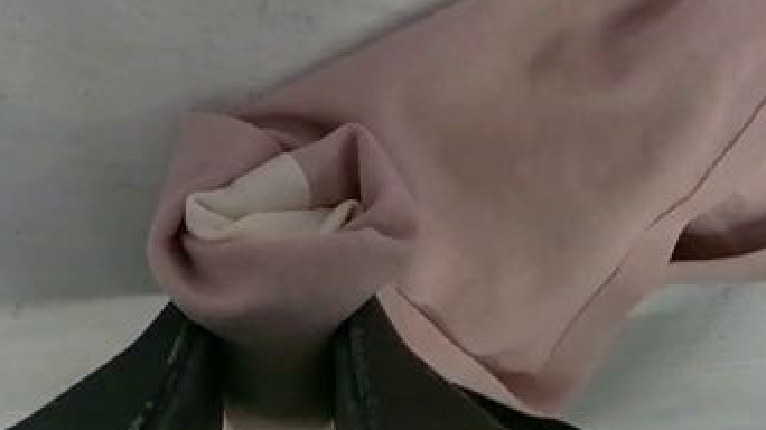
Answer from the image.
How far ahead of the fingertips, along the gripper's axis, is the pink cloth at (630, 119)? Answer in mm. Roughly 18 millimetres.
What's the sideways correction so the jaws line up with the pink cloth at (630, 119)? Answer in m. Approximately 0.056 metres to the right.
